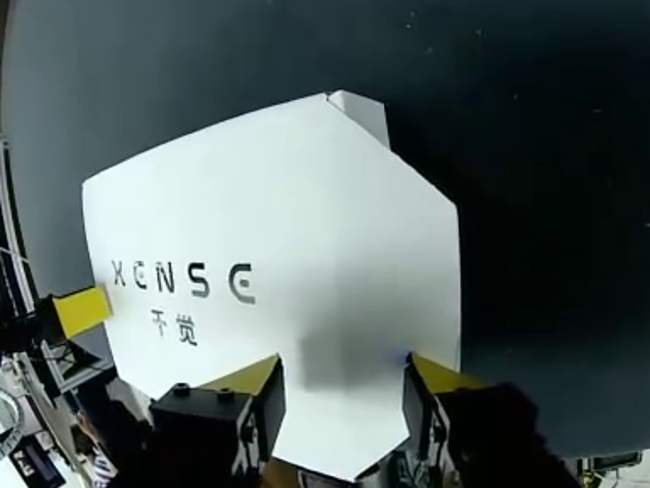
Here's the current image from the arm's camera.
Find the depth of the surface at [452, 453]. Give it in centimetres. I'd estimate 6.2 cm.
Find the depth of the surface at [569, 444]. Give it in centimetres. I'd estimate 12.5 cm.
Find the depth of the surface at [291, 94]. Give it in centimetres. I'd estimate 15.5 cm.
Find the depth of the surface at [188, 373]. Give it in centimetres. I'd estimate 16.7 cm.
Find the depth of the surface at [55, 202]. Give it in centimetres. I'd estimate 33.9 cm.
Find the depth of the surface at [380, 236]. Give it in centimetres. I'd estimate 10.9 cm.
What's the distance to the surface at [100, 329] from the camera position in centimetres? About 33.9 cm.
